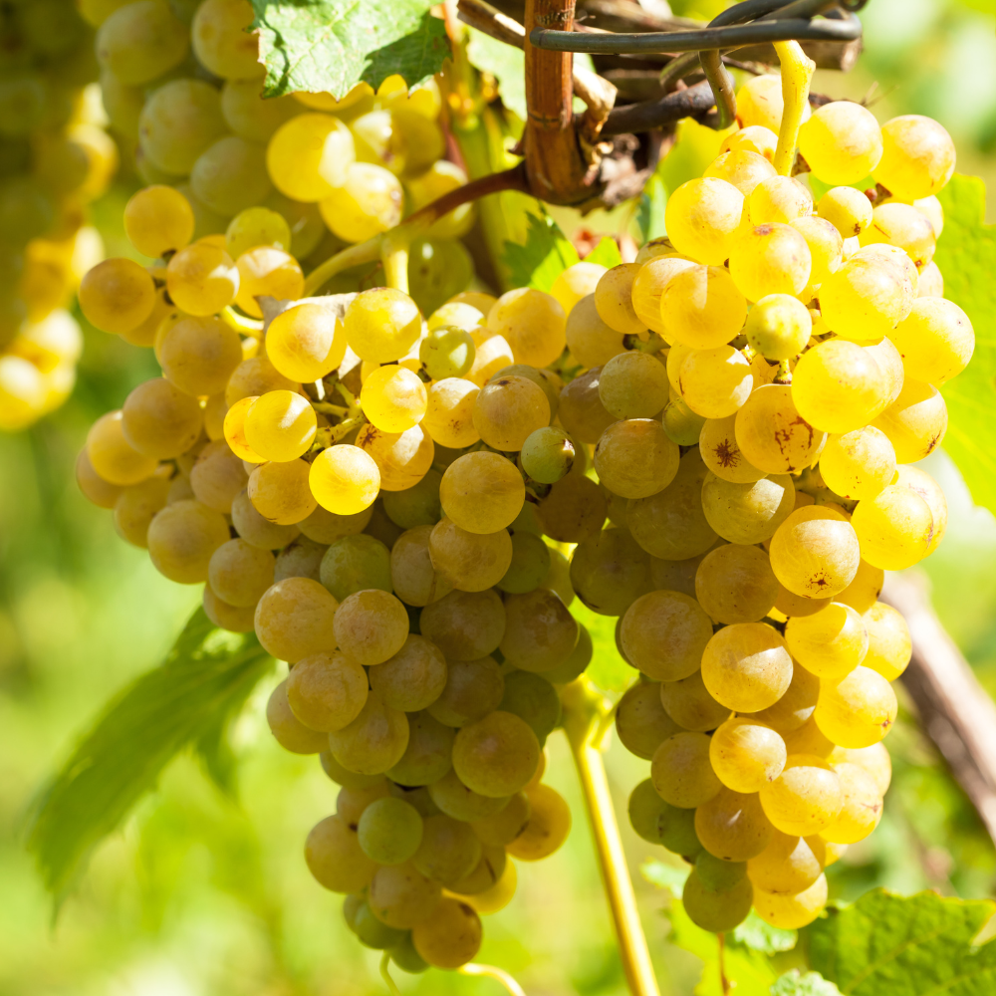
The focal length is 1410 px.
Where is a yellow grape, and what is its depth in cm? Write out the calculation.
Location: (838, 386)
Edges: (794, 371), (885, 404)
Span in the image = √((885 - 794)² + (404 - 371)²) = 97 px
Physical span ≈ 1.4 cm
Distance = focal length × physical span / span in the image = 1410 × 1.4 / 97 = 20.4 cm
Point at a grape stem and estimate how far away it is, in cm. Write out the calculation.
Location: (792, 102)
Edges: (785, 175), (797, 42)
Span in the image = √((797 - 785)² + (175 - 42)²) = 134 px
Physical span ≈ 2.1 cm
Distance = focal length × physical span / span in the image = 1410 × 2.1 / 134 = 22.1 cm
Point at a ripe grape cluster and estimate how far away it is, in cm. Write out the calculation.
Location: (770, 495)
Edges: (728, 925), (776, 83)
Span in the image = √((776 - 728)² + (925 - 83)²) = 843 px
Physical span ≈ 13.0 cm
Distance = focal length × physical span / span in the image = 1410 × 13.0 / 843 = 21.7 cm
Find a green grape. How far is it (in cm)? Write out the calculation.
Location: (180, 124)
Edges: (156, 166), (202, 81)
Span in the image = √((202 - 156)² + (166 - 81)²) = 97 px
Physical span ≈ 2.0 cm
Distance = focal length × physical span / span in the image = 1410 × 2.0 / 97 = 29.1 cm
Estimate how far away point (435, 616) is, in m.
0.227
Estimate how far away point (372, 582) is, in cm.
22.7
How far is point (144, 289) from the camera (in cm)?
25.1
